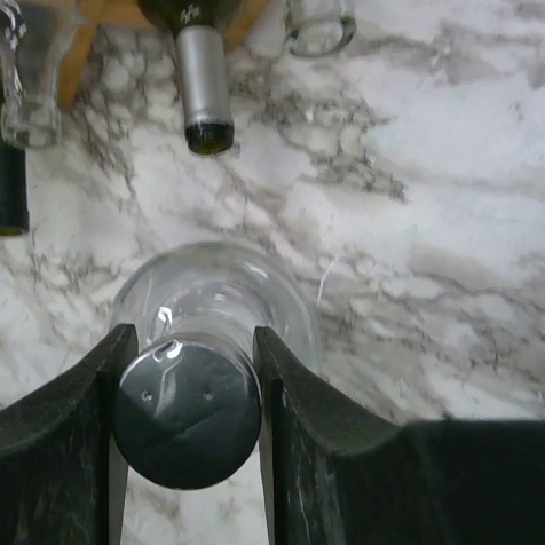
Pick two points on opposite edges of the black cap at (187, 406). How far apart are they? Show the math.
Actual size: about 3.4 cm
Endpoints: (187, 336), (187, 489)
Size in the image = 489 - 336 = 153 px
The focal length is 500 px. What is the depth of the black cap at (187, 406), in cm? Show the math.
Distance = focal length * actual size / size in the image = 500 * 3.4 / 153 = 11.1 cm
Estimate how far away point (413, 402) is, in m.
0.300
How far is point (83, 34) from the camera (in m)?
0.338
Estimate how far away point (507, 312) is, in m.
0.288
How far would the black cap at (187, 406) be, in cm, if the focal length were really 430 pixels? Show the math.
Distance = focal length * actual size / size in the image = 430 * 3.4 / 153 = 9.6 cm
